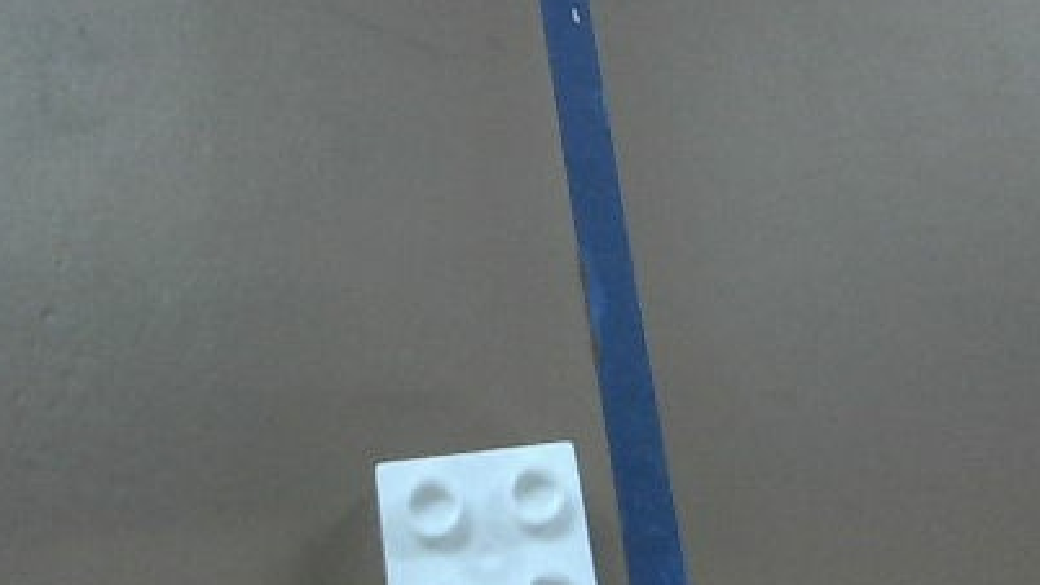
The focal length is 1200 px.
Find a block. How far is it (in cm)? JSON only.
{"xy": [492, 578], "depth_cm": 18.2}
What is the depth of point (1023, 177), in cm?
23.9
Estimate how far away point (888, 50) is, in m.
0.246
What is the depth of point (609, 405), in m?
0.215
